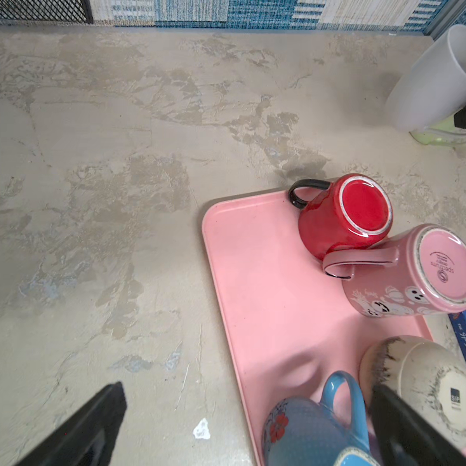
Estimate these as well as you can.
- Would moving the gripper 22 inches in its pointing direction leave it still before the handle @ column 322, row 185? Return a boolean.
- False
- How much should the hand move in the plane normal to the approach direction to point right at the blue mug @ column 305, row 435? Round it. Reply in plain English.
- That's 2 inches to the right and 6 inches down.
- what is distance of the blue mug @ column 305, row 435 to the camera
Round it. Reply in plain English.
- It's about 9 inches away.
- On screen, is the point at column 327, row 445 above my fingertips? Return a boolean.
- False.
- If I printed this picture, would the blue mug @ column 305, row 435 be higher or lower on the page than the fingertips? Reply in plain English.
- The blue mug @ column 305, row 435 is lower in the picture.
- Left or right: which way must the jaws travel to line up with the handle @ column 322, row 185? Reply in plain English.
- Right.
